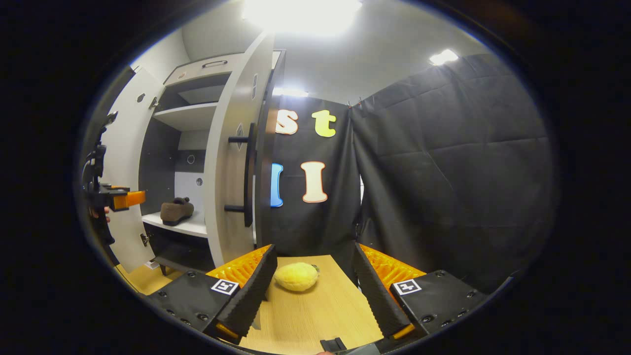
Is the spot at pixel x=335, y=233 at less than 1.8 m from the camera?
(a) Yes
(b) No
a
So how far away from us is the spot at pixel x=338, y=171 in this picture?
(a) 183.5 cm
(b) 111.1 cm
b
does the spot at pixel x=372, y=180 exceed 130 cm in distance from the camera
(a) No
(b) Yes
a
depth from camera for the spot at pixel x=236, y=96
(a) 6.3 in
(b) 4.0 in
a
